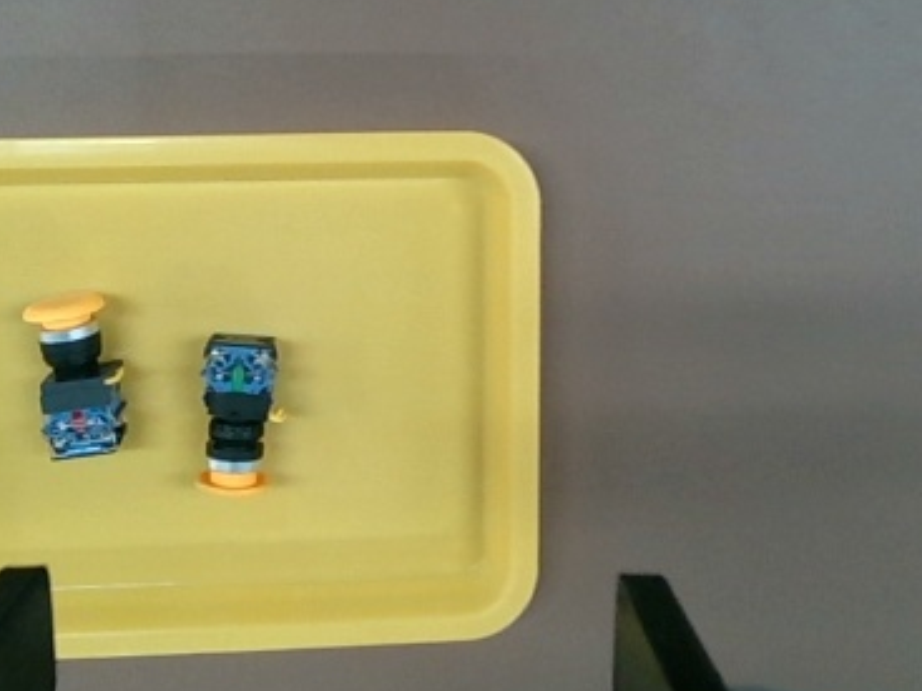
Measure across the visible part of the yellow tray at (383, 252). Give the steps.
Physical size ≈ 26.2 cm
Edge pixels: (193, 139), (202, 649)
Apparent size = √((202 - 193)² + (649 - 139)²) = 510 px
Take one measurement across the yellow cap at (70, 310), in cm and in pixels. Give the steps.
Physical size ≈ 3.6 cm
Edge pixels: (27, 320), (103, 303)
Apparent size = √((103 - 27)² + (320 - 303)²) = 78 px
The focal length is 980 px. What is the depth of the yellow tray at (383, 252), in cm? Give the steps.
Distance from the camera = focal length · physical size / apparent size = 980 · 26.2 / 510 = 50.3 cm
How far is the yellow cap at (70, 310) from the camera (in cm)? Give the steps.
Distance from the camera = focal length · physical size / apparent size = 980 · 3.6 / 78 = 45.2 cm
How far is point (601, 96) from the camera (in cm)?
50.4
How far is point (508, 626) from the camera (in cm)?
53.6
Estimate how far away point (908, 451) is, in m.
0.539
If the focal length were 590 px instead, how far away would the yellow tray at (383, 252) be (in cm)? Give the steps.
Distance from the camera = focal length · physical size / apparent size = 590 · 26.2 / 510 = 30.3 cm
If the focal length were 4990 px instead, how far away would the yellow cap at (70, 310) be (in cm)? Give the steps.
Distance from the camera = focal length · physical size / apparent size = 4990 · 3.6 / 78 = 230.3 cm
